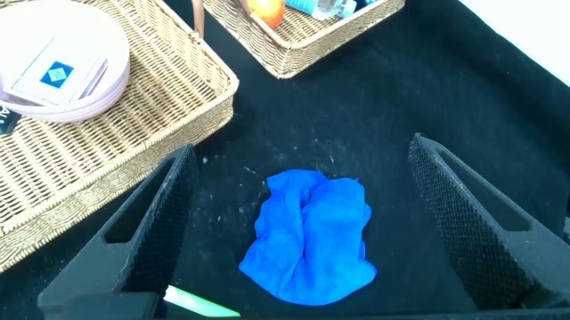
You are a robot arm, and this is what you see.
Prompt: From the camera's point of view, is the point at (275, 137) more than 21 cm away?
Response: Yes.

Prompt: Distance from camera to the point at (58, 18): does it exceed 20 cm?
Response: Yes.

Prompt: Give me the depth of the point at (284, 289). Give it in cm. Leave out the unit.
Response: 30.6

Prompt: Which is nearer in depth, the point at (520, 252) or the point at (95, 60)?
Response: point at (520, 252)

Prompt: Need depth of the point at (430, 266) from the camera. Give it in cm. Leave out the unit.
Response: 37.5

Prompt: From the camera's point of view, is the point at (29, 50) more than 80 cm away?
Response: No.

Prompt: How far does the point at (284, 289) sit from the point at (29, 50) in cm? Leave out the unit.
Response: 39.2

